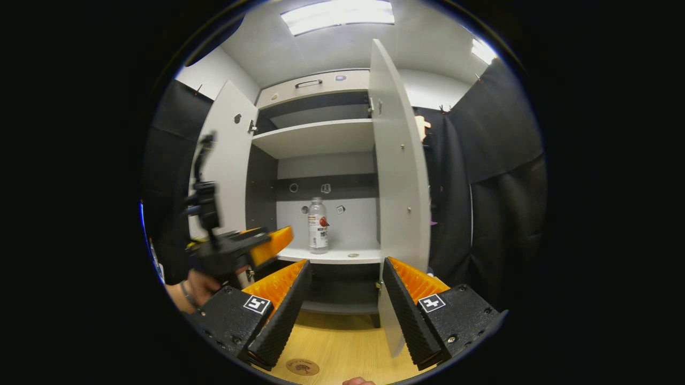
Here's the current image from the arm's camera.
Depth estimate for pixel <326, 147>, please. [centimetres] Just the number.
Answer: 67.2
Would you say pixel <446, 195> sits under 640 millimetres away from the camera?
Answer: no
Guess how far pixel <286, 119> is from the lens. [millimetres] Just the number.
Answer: 634
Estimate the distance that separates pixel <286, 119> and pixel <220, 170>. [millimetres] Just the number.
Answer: 444
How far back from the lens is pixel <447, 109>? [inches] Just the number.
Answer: 35.5
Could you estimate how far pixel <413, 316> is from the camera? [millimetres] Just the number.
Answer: 60
